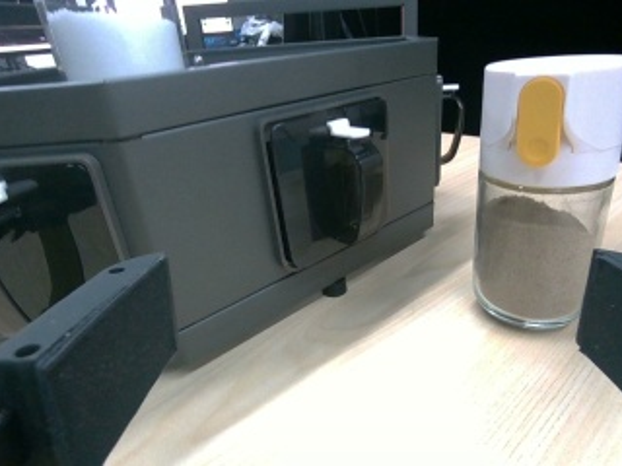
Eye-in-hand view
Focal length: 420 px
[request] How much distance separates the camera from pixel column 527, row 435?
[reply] I'd say 15.8 cm.
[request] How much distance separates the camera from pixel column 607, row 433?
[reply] I'd say 15.3 cm.
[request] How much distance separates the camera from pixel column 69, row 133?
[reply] I'd say 15.4 cm.
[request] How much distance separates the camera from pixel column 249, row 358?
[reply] I'd say 22.0 cm.
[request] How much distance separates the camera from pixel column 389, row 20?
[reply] I'd say 119.5 cm.
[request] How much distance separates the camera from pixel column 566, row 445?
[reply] I'd say 15.2 cm.
